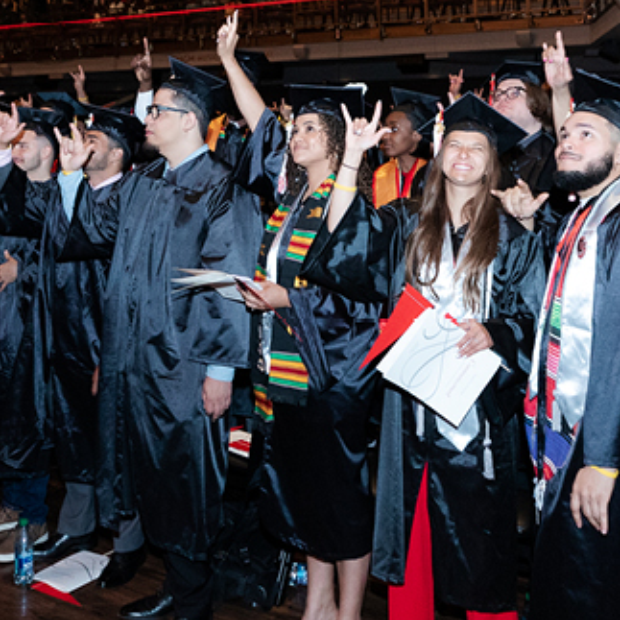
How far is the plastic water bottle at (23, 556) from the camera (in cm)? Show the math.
Opposite edges: (23, 517), (23, 586)
True span ≈ 30.7 cm
Apparent span = 586 - 517 = 69 px
Focal length ≈ 850 px
Distance = focal length * true span / apparent span = 850 * 30.7 / 69 = 378.2 cm
